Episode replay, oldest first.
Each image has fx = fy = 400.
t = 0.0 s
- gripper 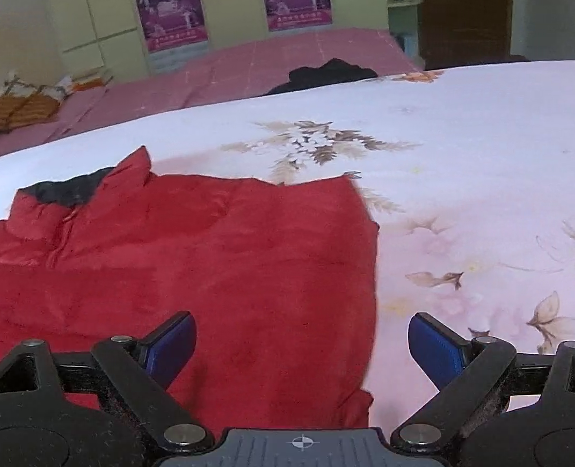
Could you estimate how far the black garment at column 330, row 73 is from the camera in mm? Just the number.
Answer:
1045
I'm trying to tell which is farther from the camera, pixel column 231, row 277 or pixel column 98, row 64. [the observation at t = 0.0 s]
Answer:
pixel column 98, row 64
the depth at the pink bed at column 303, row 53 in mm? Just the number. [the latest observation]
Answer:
1513
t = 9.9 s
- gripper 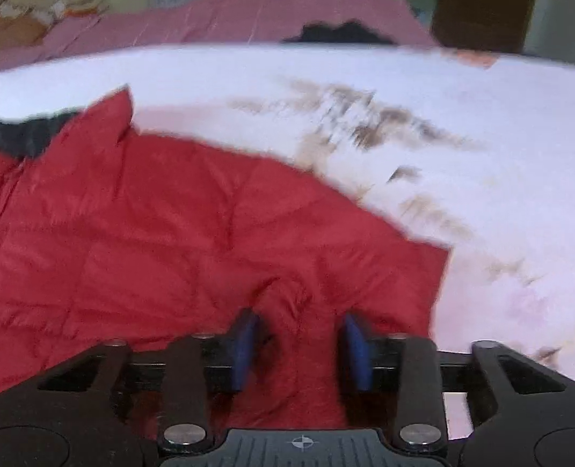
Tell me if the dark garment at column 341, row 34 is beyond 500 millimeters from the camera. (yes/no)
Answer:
yes
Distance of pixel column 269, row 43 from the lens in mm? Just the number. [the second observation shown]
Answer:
1088
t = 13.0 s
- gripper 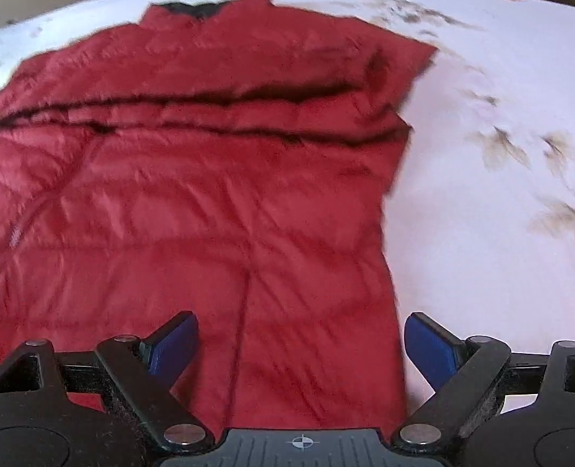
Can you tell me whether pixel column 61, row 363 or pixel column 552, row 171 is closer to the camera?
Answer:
pixel column 61, row 363
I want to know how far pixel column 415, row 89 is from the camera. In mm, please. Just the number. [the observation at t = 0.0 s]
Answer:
498
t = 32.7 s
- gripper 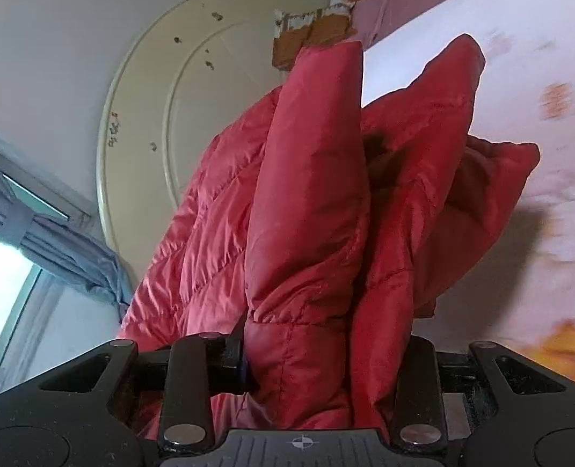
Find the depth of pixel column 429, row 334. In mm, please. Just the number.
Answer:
227
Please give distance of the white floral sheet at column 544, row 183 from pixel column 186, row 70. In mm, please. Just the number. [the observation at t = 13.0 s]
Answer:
286
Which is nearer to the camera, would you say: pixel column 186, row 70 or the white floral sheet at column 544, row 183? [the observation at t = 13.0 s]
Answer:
white floral sheet at column 544, row 183
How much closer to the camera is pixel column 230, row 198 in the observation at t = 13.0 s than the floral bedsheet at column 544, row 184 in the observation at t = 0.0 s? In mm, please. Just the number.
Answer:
82
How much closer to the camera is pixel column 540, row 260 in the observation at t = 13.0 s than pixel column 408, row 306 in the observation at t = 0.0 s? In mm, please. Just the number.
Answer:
54
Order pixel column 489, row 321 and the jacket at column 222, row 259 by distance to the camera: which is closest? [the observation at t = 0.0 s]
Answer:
pixel column 489, row 321
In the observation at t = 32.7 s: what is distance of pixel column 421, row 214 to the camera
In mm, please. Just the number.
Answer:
105
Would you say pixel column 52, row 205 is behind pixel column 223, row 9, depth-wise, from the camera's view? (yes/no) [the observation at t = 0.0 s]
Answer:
no
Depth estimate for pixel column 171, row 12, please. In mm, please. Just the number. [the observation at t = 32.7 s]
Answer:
1339
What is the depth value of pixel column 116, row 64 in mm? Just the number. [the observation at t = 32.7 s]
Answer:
1225
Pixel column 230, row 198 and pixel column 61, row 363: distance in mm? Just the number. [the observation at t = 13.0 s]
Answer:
156
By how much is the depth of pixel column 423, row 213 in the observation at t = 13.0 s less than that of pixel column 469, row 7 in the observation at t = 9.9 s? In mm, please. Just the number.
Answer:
2061
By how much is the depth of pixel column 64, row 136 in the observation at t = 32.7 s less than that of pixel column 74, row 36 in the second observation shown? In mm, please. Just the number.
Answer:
297
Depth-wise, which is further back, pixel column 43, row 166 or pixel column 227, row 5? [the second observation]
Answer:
pixel column 227, row 5
